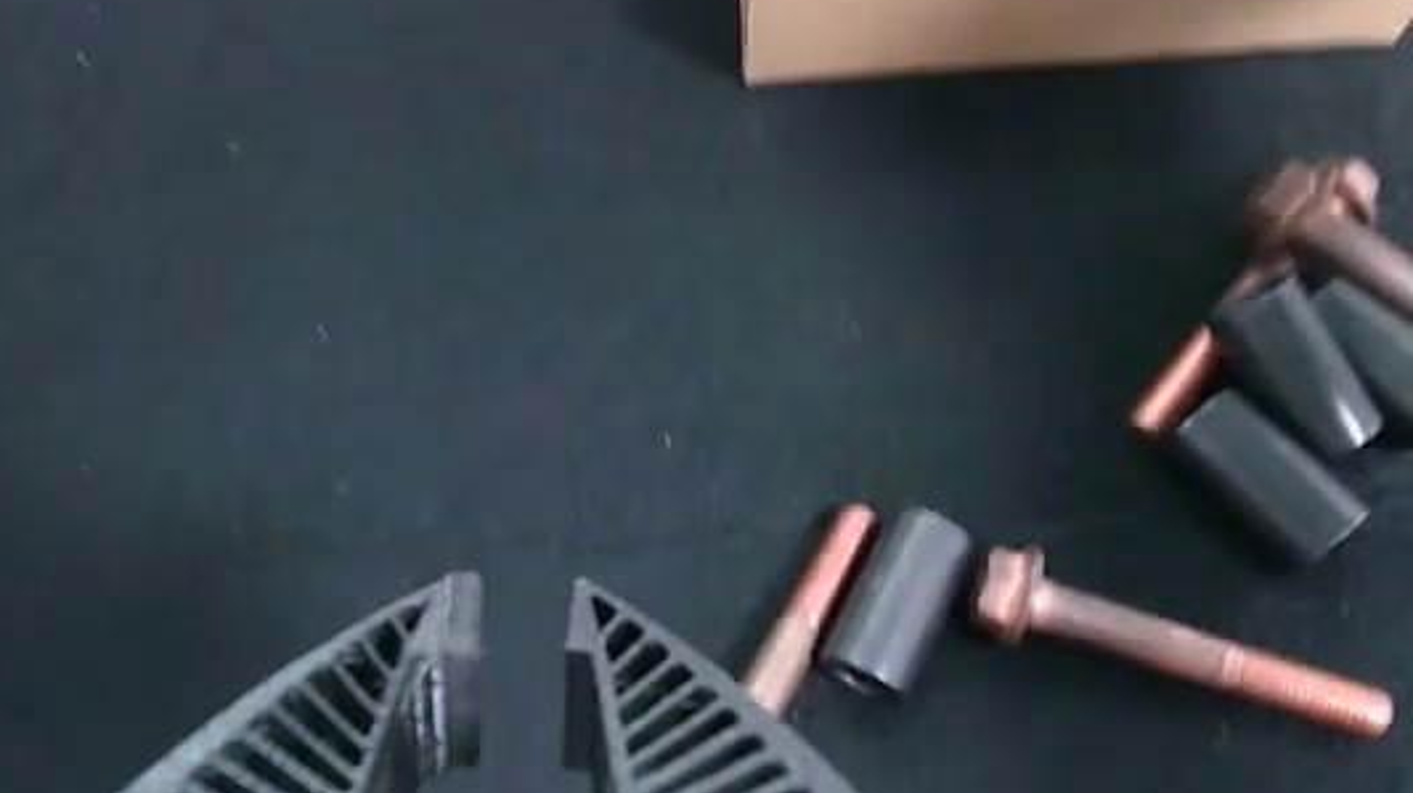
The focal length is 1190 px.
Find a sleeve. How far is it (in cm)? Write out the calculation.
Position in the image: (889, 598)
Edge pixels: (857, 681), (943, 516)
Span in the image = sqrt((943 - 857)^2 + (681 - 516)^2) = 186 px
Real span: about 3.6 cm
Depth = focal length * real span / span in the image = 1190 * 3.6 / 186 = 23.0 cm
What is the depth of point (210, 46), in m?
0.322
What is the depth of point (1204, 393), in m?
0.242
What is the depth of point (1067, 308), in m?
0.258
